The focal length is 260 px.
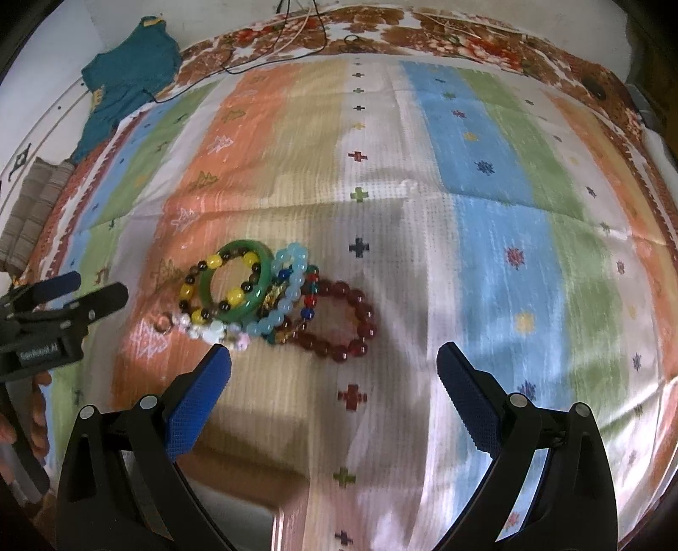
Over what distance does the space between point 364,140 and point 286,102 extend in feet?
0.53

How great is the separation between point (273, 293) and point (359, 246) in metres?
0.08

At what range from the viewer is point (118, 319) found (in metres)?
0.20

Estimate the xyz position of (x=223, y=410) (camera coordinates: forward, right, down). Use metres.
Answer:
(0.168, -0.089, 0.103)

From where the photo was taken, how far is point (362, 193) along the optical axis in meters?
0.23

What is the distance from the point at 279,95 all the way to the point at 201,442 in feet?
1.50

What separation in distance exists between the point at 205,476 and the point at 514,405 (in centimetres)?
21.5

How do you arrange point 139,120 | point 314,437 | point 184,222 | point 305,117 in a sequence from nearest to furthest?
point 314,437 → point 184,222 → point 305,117 → point 139,120

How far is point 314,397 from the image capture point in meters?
0.17

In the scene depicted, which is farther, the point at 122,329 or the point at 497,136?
the point at 497,136

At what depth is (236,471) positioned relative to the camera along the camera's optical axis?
144 millimetres

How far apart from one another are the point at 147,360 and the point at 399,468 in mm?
227

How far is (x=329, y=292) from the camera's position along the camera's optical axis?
0.20m

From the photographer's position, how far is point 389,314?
0.605ft

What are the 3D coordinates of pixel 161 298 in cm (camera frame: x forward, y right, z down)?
(21.0, -17.1, 2.1)

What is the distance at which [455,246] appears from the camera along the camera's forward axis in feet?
0.65

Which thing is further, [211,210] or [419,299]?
[211,210]

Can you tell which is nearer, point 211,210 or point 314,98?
point 211,210

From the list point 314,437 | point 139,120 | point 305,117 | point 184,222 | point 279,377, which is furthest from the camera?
point 139,120

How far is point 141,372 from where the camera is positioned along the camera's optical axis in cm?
17.9

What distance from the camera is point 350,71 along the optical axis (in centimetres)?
35.2

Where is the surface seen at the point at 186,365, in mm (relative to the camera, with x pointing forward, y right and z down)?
(185, -129, 75)

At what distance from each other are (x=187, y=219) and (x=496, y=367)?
0.33m
